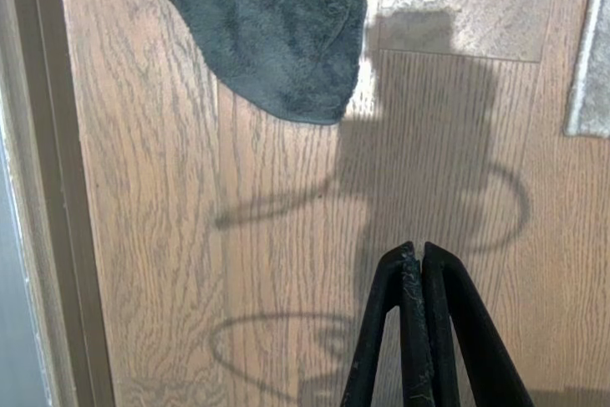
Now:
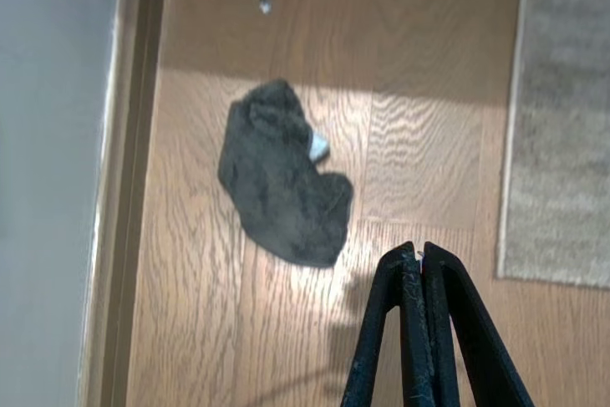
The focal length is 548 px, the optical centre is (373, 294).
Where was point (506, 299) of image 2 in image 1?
[576, 163]
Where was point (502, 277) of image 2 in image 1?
[574, 133]
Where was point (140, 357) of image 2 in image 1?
[106, 240]
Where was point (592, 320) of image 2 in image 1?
out of view
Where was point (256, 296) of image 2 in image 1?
[241, 161]
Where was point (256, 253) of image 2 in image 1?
[235, 103]
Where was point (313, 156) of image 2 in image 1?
out of view
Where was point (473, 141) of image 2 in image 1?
out of view
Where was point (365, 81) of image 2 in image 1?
out of view
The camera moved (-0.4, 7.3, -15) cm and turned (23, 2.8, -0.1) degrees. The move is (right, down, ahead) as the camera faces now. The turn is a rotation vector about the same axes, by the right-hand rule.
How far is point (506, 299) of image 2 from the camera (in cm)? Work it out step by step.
Same point in image 1: (576, 163)
Lens distortion: small
Without the rotation = (576, 163) rotated by (-23, -2.8, 0.1) degrees = (543, 387)
Disparity in y = 387 - 299 = 88 px
Pixels from centre = 387 - 294 = 93 px
Depth = (focal length * move down - pixels from centre * move ahead) / disparity = (548 * 7.3 - 93 * (-15)) / 88 = (4000.4 - (-1395)) / 88 = 5395.4 / 88 = 61.3 cm
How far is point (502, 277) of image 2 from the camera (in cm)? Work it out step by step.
Same point in image 1: (574, 133)
Lens distortion: small
Without the rotation = (574, 133) rotated by (-23, -2.8, 0.1) degrees = (538, 359)
Disparity in y = 359 - 277 = 82 px
Pixels from centre = 359 - 294 = 65 px
Depth = (focal length * move down - pixels from centre * move ahead) / disparity = (548 * 7.3 - 65 * (-15)) / 82 = (4000.4 - (-975)) / 82 = 4975.4 / 82 = 60.7 cm
